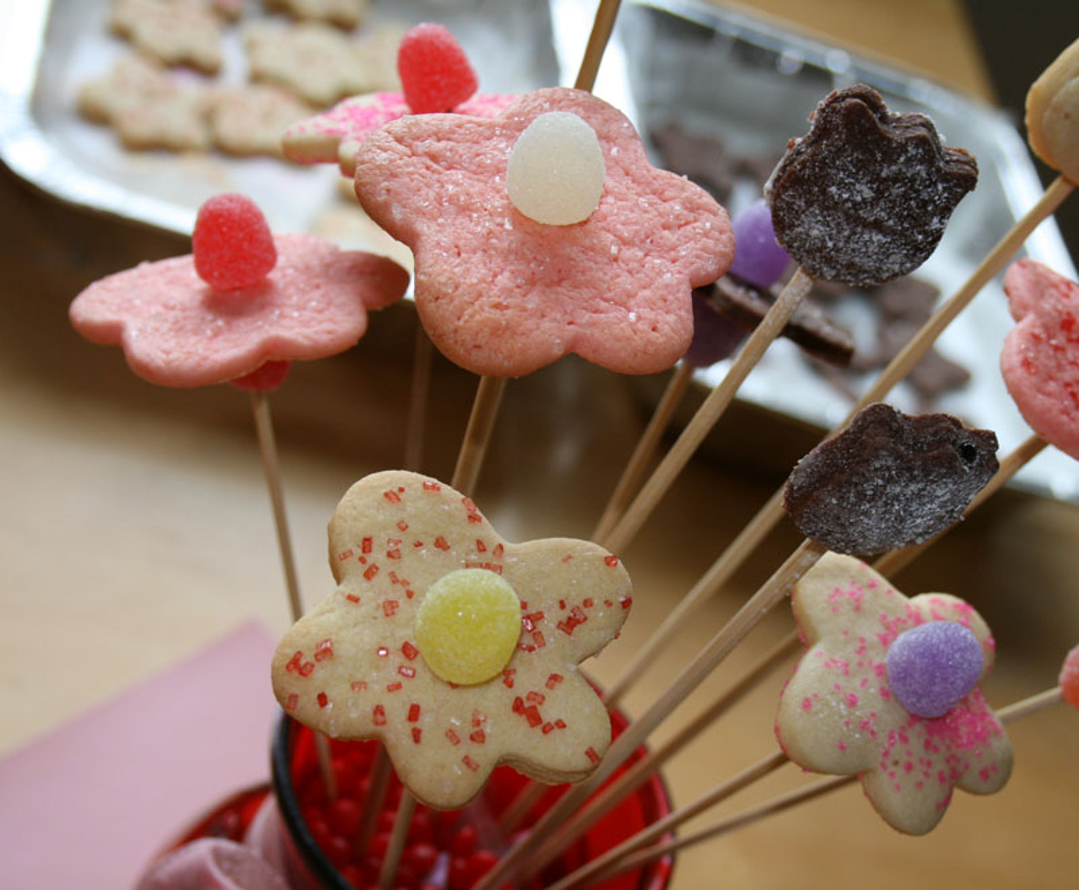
Can I get the width of the flower cookie center candy at (x=468, y=626)?
A: 1.9 centimeters
B: 3.8 centimeters
A
From the camera's point of view, which is nearer: the wooden skewer at (x=287, y=548) or the sugar-coated pink cookie at (x=534, y=263)?
A: the sugar-coated pink cookie
B: the wooden skewer
A
how wide the sugar-coated pink cookie at (x=534, y=263) is?
A: 6.7 centimeters
B: 12.9 centimeters
A
How far into the scene is the flower cookie center candy at (x=468, y=626), counting from the camera?
A: 45.4 centimeters
B: 30.0 centimeters
C: 19.8 centimeters
B
How far is the dark chocolate cookie at (x=889, y=482) from me, looking through this camera?
A: 29.9 centimeters
B: 18.4 centimeters
A
how far away is the sugar-coated pink cookie at (x=534, y=263) from the wooden skewer at (x=287, y=548)
A: 10.5 centimeters
B: 19.8 centimeters
C: 5.6 centimeters
A
Length of the dark chocolate cookie at (x=889, y=482)?
A: 6.9 centimeters
B: 2.2 centimeters
C: 3.9 centimeters
C
